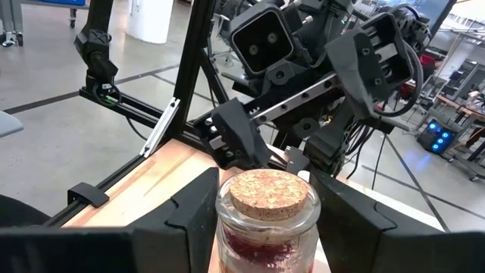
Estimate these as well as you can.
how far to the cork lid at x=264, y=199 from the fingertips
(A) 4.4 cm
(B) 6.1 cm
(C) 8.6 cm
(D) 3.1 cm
(D)
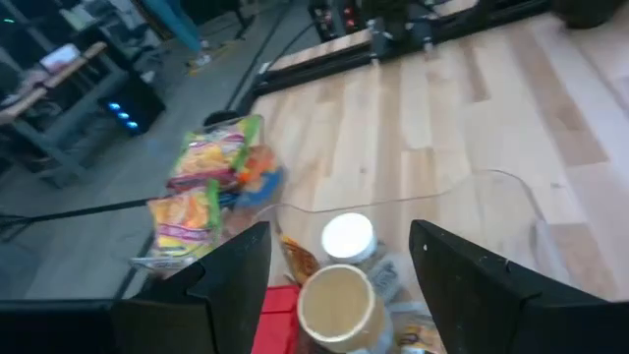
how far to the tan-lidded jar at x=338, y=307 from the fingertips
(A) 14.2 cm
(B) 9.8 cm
(A)
